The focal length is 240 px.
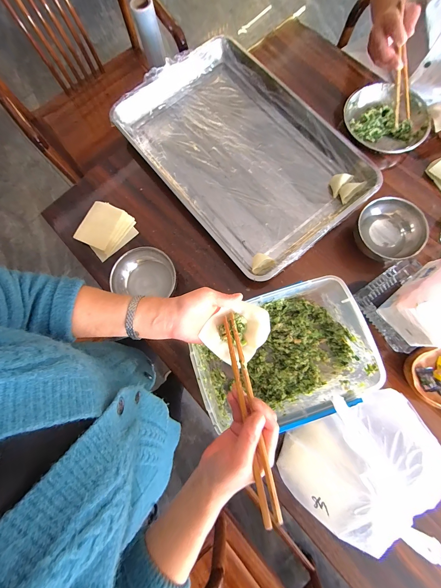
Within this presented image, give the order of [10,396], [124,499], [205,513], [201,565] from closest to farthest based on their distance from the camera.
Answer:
[10,396], [124,499], [205,513], [201,565]

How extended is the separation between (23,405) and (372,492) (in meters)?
0.44

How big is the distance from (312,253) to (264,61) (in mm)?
521

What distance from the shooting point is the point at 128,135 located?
59.1cm

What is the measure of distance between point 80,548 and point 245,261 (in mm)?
487

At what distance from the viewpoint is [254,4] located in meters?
1.79

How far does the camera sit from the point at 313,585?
943 millimetres

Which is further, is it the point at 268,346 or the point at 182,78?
the point at 182,78

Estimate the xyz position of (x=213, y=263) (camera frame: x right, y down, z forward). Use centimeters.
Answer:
(-1.7, -7.3, 56.1)

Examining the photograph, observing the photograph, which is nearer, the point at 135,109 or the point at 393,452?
the point at 393,452

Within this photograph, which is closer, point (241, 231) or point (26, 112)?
point (241, 231)

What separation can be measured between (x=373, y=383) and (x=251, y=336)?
244mm

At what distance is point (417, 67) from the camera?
692 millimetres

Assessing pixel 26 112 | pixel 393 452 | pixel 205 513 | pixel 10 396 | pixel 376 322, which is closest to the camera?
pixel 10 396

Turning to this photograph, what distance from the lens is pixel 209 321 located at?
34.5 cm

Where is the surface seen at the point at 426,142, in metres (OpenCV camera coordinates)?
(0.531, -0.391, 0.610)

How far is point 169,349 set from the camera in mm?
528

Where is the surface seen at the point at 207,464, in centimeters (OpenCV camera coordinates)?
(-1.6, 20.5, 28.4)

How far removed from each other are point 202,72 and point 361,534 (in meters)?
1.03

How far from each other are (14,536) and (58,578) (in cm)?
3.9

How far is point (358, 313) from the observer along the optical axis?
1.398 ft

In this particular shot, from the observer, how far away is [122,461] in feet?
0.76

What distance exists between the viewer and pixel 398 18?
0.49 metres
